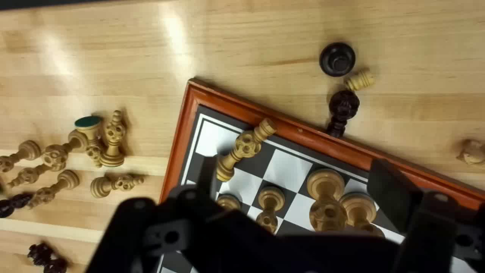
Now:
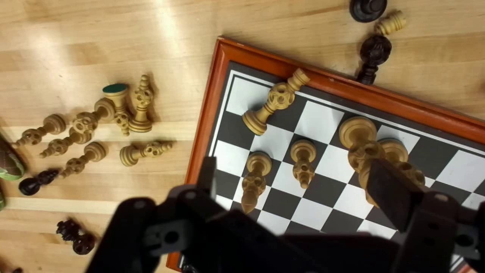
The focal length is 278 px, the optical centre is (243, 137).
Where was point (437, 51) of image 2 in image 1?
[407, 109]
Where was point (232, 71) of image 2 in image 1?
[201, 115]
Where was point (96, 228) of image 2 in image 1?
[68, 253]
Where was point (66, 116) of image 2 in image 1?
[41, 143]
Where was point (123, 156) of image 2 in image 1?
[94, 188]
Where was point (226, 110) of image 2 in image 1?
[195, 151]
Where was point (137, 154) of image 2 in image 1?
[108, 186]
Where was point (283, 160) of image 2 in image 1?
[252, 204]
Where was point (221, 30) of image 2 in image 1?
[193, 73]
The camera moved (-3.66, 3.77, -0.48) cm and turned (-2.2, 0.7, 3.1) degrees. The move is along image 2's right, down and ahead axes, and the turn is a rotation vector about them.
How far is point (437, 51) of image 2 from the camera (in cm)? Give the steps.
Same point in image 1: (407, 109)
Lens distortion: small
With the camera's turn undone = (407, 109) rotated by (2.2, -0.7, -3.1) degrees = (401, 90)
Parallax in y = 90 - 51 = 39 px
Pixels from centre = 90 - 137 = -47 px
Depth = (focal length × move down - pixels from centre × move ahead) / parallax = (278 × 3.77 - (-47) × (-0.48)) / 39 = (1048.06 - 22.56) / 39 = 1025.5 / 39 = 26.3 cm
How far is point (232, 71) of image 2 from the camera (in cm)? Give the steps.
Same point in image 1: (201, 115)
Lens distortion: small
With the camera's turn undone = (201, 115) rotated by (2.2, -0.7, -3.1) degrees = (196, 107)
Parallax in x = 196 - 232 = -36 px
Pixels from centre = 196 - 243 = -47 px
Depth = (focal length × move right - pixels from centre × move ahead) / parallax = (278 × (-3.66) - (-47) × (-0.48)) / (-36) = (-1017.48 - 22.56) / (-36) = -1040.04 / (-36) = 28.9 cm
